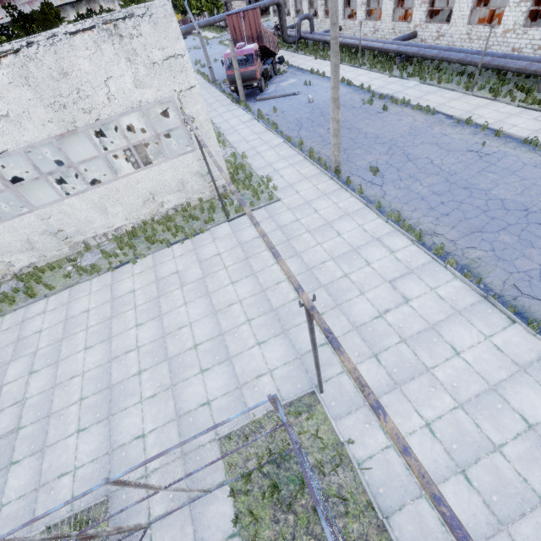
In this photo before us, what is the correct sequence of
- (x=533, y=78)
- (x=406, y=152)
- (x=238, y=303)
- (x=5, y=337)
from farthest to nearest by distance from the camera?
(x=533, y=78), (x=406, y=152), (x=5, y=337), (x=238, y=303)

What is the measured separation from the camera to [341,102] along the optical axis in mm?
21125

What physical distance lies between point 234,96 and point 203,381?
28.6 meters

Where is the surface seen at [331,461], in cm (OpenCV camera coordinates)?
(148, 462, 655)

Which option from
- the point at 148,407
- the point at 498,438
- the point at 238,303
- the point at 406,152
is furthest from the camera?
the point at 406,152

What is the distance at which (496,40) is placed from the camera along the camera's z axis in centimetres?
2066

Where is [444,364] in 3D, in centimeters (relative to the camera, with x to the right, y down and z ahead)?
(480, 260, 747)

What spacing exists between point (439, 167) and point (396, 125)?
5487mm

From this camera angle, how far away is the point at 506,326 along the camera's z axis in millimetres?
7809

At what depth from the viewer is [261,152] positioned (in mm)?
18141

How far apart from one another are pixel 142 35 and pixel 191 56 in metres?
49.6

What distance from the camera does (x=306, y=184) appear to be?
14.6 m

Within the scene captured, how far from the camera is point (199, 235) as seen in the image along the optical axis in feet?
44.2

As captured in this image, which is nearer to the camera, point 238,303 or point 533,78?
point 238,303

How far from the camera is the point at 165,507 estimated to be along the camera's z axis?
21.6 ft

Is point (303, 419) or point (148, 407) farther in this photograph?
point (148, 407)

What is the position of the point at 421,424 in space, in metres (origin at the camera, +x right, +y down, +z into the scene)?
(3.73, 3.81, 6.68)

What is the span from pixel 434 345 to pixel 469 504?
3.55 metres

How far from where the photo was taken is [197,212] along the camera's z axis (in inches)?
585

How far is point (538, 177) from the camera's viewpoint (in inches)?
454

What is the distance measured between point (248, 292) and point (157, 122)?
24.6 meters

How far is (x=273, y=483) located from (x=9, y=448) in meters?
8.29

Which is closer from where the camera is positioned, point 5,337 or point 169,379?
point 169,379
